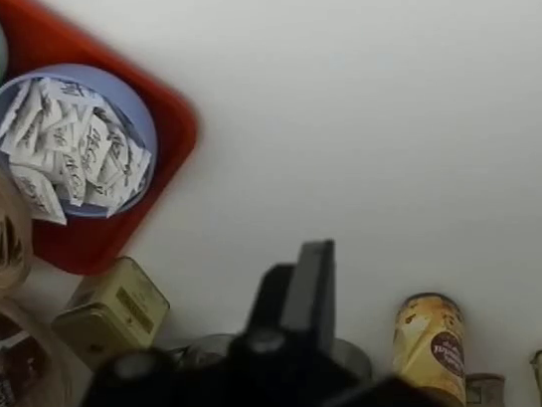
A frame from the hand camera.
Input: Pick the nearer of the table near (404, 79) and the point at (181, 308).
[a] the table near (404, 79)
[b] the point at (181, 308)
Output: a
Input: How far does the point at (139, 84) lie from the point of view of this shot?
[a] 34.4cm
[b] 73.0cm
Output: b
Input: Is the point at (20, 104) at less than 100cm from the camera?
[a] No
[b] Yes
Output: b
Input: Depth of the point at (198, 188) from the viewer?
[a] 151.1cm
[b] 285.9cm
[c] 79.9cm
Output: c
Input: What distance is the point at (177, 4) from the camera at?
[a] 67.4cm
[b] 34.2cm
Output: a
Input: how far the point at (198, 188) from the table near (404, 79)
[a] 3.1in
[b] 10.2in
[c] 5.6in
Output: b
